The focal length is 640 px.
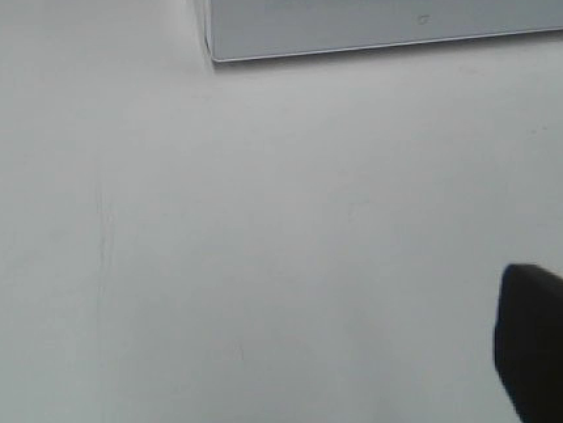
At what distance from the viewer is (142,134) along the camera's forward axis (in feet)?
1.620

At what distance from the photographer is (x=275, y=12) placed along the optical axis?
1.583 feet

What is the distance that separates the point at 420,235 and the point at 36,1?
0.416 m

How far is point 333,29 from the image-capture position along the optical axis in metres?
0.509

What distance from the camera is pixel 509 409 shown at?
0.379m

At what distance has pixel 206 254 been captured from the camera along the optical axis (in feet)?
1.411

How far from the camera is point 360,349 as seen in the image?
15.60 inches

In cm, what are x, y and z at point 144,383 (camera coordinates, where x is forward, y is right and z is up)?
(37.8, -7.9, -9.8)

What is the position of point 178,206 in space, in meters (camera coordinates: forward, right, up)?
(0.453, -0.073, 0.004)

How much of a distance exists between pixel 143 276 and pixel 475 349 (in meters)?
0.208

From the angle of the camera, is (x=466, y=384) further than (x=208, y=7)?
No

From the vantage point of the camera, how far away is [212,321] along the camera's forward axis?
1.320 feet

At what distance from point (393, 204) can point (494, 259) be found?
0.073 meters

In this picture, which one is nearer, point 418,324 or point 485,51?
point 418,324

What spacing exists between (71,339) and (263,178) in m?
0.172

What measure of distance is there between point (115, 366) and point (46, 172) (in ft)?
0.542

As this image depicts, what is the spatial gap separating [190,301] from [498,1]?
33.9cm

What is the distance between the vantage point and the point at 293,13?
48.9 cm

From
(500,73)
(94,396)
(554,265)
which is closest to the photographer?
(94,396)

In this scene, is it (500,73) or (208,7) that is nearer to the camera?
(208,7)

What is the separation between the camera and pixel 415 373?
38.8 cm

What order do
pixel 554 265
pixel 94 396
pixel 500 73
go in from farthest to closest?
pixel 500 73
pixel 554 265
pixel 94 396

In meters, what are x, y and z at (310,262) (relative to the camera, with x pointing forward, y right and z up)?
(0.430, 0.019, -0.033)
